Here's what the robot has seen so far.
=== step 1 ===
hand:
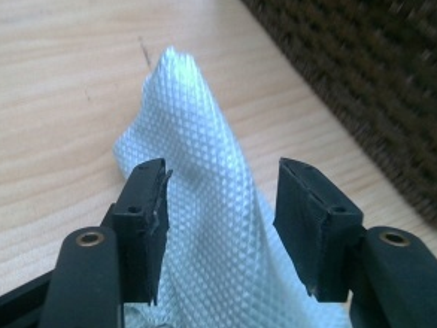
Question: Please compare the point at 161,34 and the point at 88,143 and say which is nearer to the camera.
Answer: the point at 88,143

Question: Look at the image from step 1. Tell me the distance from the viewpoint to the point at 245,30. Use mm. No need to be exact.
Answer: around 233 mm

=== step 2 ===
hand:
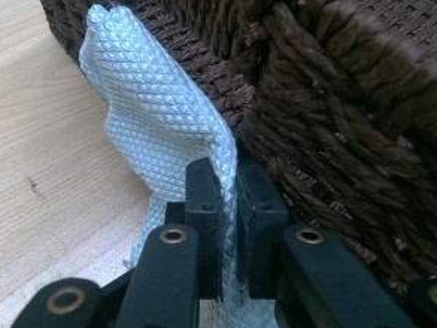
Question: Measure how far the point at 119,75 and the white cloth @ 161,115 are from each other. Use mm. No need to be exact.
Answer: around 20 mm

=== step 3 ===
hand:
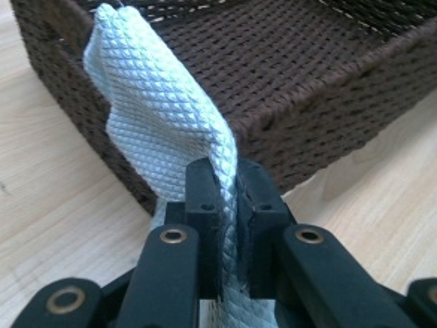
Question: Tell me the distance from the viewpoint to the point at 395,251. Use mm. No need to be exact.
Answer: around 251 mm

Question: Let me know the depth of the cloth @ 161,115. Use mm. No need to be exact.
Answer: around 106 mm

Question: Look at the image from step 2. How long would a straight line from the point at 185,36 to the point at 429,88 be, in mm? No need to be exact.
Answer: around 69 mm

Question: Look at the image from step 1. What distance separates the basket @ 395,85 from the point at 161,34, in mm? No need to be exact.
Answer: around 148 mm

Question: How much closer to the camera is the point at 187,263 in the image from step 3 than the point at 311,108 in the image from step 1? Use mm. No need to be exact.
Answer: 138 mm

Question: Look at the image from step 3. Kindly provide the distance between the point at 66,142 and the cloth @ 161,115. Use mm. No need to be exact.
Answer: around 192 mm

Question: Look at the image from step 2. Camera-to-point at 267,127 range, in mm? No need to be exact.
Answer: around 113 mm

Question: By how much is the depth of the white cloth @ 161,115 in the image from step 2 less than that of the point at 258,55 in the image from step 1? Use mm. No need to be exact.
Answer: 115 mm

